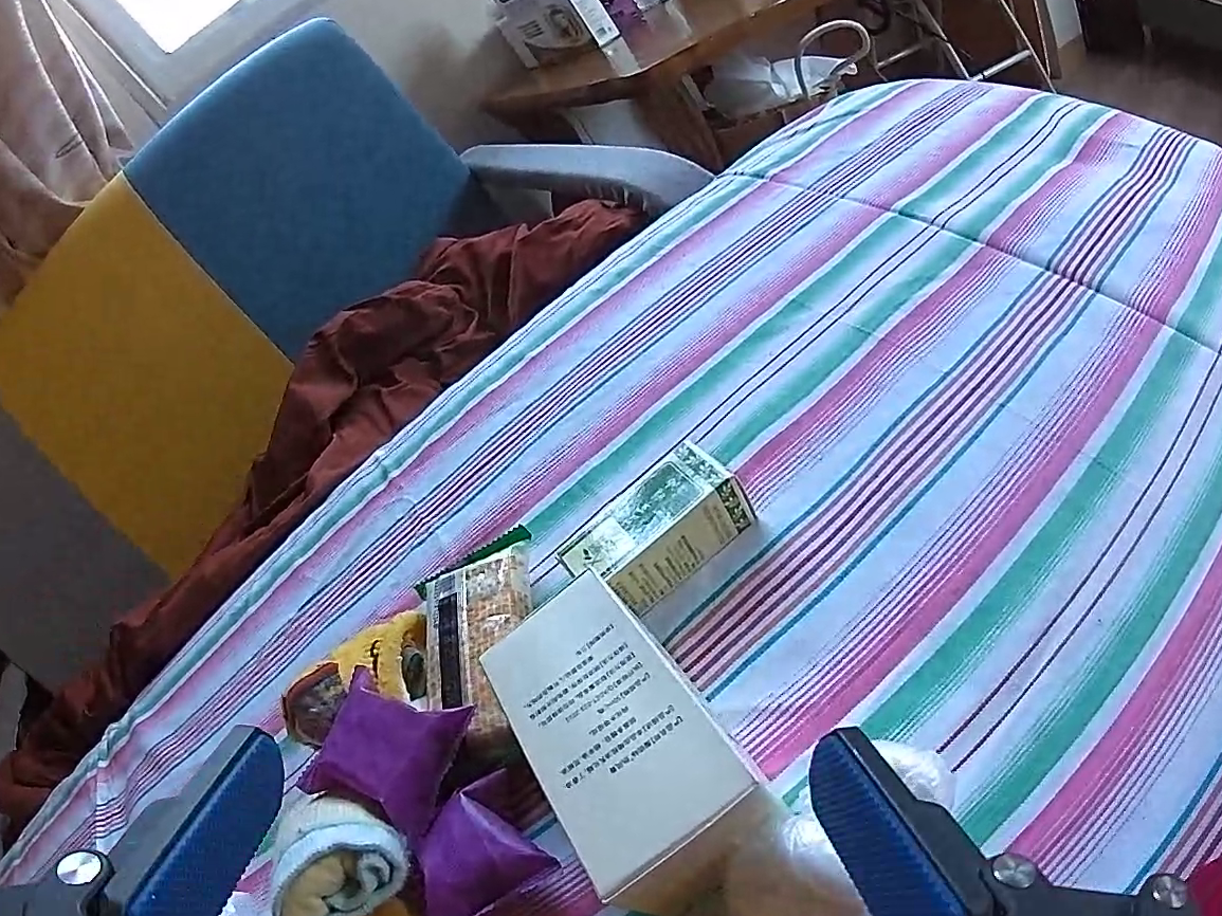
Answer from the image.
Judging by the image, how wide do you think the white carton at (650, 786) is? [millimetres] 50mm
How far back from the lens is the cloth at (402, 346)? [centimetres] 57.5cm
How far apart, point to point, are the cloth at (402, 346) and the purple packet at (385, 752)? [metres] 0.446m
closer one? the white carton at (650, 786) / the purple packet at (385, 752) the white carton
